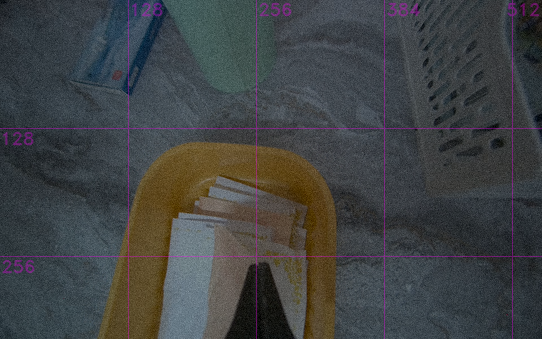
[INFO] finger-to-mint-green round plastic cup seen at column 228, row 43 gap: 191 millimetres
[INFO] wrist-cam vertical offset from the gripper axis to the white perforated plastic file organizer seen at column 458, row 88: Up 72 millimetres
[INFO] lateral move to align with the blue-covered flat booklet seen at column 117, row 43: Left 220 millimetres
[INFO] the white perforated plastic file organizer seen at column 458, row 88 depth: 159 millimetres
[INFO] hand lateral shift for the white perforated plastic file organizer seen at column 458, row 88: Right 165 millimetres
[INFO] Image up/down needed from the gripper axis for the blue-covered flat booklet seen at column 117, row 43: Up
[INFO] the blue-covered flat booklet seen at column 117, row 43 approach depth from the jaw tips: 270 millimetres
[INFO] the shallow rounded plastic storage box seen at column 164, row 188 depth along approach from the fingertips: 91 millimetres
